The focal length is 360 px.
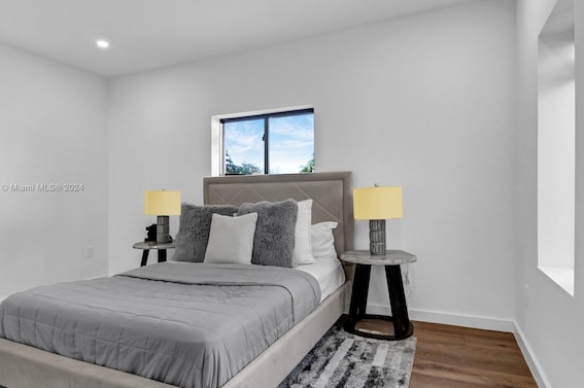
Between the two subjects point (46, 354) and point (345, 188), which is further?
point (345, 188)

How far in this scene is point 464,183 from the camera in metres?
3.12

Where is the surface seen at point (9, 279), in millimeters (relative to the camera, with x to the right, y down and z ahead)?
(-2988, 904, 3702)

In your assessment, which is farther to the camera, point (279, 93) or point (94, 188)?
point (94, 188)

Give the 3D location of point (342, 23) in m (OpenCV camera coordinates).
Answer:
(0.48, -1.63, 3.38)

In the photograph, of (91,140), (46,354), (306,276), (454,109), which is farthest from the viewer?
(91,140)

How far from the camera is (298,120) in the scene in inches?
155

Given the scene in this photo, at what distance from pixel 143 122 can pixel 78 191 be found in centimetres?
118

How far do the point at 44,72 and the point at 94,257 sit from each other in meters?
2.32

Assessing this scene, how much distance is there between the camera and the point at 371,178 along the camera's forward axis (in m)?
3.42

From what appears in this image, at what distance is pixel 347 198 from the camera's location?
11.2 feet

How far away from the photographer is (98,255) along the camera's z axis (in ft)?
15.2

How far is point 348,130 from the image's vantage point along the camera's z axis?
11.5 ft

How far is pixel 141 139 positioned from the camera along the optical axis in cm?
456

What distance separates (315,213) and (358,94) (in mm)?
1233

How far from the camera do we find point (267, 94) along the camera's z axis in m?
3.85

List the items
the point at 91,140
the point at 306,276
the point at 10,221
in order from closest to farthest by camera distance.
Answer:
the point at 306,276 → the point at 10,221 → the point at 91,140

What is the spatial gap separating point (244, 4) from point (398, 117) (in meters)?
1.69

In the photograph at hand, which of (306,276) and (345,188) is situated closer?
(306,276)

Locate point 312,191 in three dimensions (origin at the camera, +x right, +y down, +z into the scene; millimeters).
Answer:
(202, -22, 3543)

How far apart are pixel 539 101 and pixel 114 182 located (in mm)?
4669

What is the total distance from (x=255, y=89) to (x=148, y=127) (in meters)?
1.60

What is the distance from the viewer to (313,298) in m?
2.49
